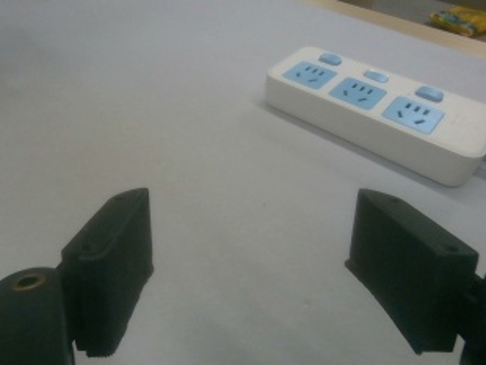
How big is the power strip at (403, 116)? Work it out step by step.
True size ≈ 16.4 cm
Opposite edges: (281, 61), (484, 153)
Apparent size = √((484 - 281)² + (153 - 61)²) = 223 px
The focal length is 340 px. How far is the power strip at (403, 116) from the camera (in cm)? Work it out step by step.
Depth = focal length · true size / apparent size = 340 · 16.4 / 223 = 25.0 cm
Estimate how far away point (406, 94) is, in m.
0.257
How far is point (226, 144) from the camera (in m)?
0.265
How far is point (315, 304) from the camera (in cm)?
17.9
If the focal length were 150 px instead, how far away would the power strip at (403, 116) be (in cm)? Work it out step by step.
Depth = focal length · true size / apparent size = 150 · 16.4 / 223 = 11.0 cm
